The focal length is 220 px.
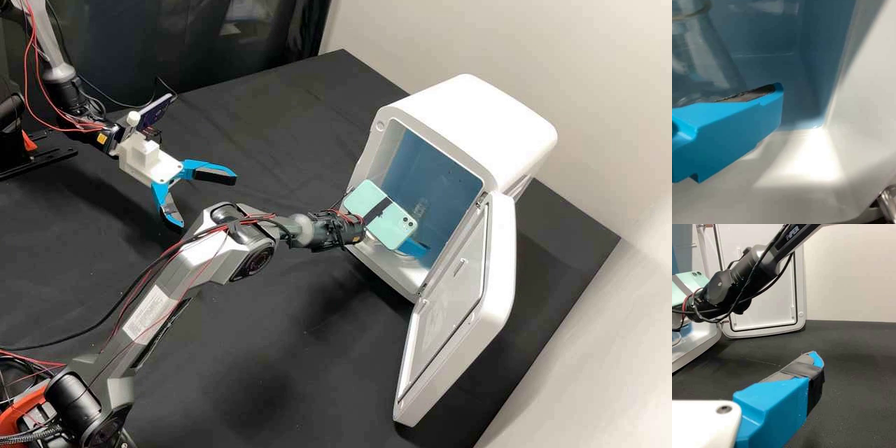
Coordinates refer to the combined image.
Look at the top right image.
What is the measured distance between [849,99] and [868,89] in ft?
0.08

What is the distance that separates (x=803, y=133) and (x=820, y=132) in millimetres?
16

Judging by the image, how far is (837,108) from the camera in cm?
18.0

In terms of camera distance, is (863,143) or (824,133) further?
(824,133)

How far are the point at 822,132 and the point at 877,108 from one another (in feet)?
0.29

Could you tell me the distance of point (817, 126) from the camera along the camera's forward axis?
212 mm

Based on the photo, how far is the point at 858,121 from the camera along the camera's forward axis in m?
0.15

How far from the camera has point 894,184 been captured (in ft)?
0.42

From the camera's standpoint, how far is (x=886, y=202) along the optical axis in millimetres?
139

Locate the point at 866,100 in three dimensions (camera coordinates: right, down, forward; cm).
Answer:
(5.2, -0.7, 13.6)

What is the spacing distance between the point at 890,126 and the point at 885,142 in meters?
0.01

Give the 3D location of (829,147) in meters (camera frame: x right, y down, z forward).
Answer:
(0.041, 0.032, 0.195)

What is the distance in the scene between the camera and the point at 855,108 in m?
0.15

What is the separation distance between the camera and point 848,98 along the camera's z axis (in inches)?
6.27

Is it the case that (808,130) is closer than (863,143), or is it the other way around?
(863,143)

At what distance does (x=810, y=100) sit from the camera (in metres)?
0.23

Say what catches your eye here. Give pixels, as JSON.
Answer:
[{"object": "flask", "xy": [686, 58]}]
